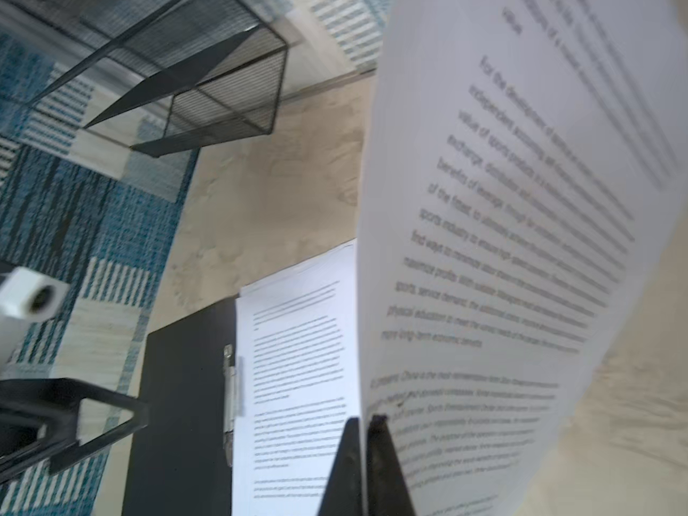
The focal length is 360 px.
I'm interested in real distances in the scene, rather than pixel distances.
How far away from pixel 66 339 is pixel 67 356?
1.12 inches

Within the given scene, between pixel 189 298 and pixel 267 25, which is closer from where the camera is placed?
pixel 267 25

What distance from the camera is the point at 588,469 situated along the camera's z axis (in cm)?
24.2

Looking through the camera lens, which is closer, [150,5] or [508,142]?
[508,142]

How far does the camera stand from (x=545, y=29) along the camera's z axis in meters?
0.095

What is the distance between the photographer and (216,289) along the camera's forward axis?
580mm

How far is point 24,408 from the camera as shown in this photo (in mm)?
230

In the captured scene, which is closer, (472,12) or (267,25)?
(472,12)

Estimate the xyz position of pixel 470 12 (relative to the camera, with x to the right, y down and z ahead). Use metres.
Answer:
(0.030, -0.054, 0.080)

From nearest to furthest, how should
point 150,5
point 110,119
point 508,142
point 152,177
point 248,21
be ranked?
point 508,142 → point 248,21 → point 150,5 → point 110,119 → point 152,177

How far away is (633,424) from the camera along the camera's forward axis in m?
0.232

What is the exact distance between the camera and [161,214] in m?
0.772

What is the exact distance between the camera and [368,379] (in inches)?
3.73

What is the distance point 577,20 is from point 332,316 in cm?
34.9

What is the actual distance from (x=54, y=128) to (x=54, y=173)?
2.79 inches

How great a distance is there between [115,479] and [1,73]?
633mm

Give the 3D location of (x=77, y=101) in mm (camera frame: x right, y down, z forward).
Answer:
(-470, -262, 654)

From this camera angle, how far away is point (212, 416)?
0.507 m

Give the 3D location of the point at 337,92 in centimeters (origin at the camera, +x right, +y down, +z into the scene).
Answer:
(-0.9, -22.9, 51.8)

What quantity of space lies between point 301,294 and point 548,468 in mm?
298

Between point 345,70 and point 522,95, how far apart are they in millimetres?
478

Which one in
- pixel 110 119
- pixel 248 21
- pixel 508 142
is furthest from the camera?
pixel 110 119

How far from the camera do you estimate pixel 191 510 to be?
19.17 inches
